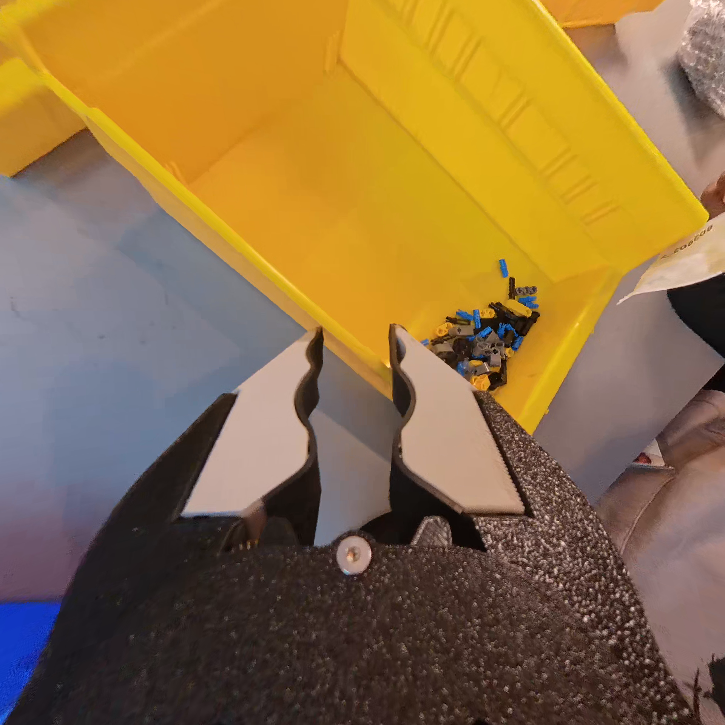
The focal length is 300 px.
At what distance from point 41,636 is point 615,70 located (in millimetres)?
642

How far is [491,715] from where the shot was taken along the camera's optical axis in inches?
1.46

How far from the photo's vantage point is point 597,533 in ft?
0.196

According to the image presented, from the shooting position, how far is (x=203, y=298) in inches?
7.95

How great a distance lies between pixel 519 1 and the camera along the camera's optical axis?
155 millimetres

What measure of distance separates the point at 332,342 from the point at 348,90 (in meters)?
0.216

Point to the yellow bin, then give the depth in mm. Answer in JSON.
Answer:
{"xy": [392, 164], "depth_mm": 247}

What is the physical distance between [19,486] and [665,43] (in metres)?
0.730

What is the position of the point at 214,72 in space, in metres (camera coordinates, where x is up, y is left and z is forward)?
(0.158, 0.080, 0.166)

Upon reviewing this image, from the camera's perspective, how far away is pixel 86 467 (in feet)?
0.582

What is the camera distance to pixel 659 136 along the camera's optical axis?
0.343m

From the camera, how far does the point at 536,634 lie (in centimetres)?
4.3

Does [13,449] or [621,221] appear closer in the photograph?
[13,449]

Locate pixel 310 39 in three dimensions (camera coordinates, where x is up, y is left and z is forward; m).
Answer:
(0.214, 0.034, 0.202)

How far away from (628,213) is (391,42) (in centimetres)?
19.5

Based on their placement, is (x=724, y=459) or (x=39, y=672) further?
(x=724, y=459)

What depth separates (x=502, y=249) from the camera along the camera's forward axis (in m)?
0.268

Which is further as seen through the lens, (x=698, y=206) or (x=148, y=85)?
(x=698, y=206)
